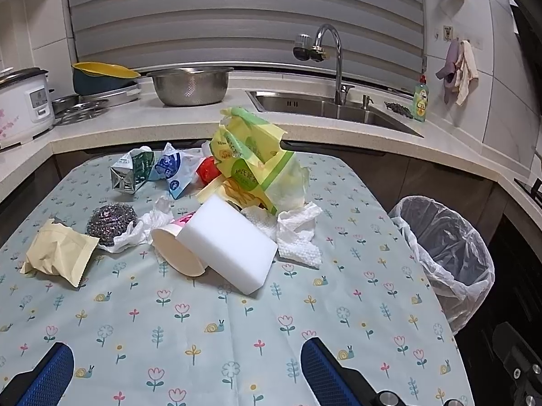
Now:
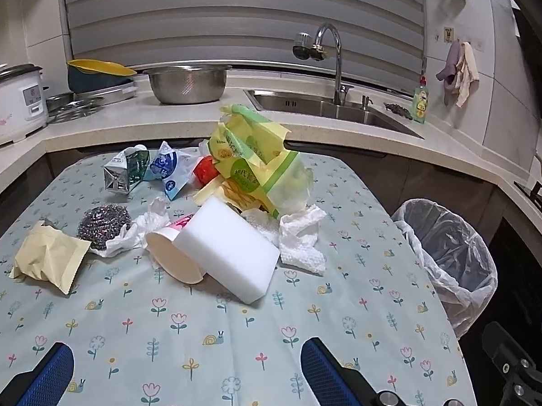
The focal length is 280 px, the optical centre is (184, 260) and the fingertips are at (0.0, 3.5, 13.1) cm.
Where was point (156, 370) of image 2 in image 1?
[160, 356]
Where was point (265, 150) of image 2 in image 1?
[263, 150]
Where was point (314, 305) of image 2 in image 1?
[310, 296]
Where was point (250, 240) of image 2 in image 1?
[249, 235]
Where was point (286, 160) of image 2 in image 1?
[283, 160]
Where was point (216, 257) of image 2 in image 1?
[217, 252]
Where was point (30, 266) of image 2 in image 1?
[41, 261]
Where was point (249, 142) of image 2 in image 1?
[248, 143]
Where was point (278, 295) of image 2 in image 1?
[275, 287]
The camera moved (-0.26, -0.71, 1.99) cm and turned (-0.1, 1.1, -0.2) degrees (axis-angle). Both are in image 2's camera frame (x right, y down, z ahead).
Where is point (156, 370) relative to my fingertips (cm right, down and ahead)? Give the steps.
Match in image 1: (160, 356)
Lens distortion: too large to triangulate
Depth ~ 23.3 cm
Right of the camera ~ -2.5 cm
Down from the camera ~ 9.8 cm
From the fingertips = (right, down, depth) - fingertips = (-2.5, 9.8, 23.3) - (0.0, 3.5, 13.1) = (-2.5, 6.3, 10.2) cm
Between the fingers? no
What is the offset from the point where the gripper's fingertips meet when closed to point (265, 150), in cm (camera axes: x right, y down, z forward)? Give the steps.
Match in image 1: (263, 150)
Lens distortion: too large to triangulate
Depth ~ 29.8 cm
Right of the camera ~ 9.4 cm
Down from the camera ~ -12.7 cm
From the fingertips = (right, down, depth) - fingertips = (9.4, -12.7, 29.8) - (0.0, 3.5, 13.1) = (9.4, -16.2, 16.7) cm
Between the fingers? no
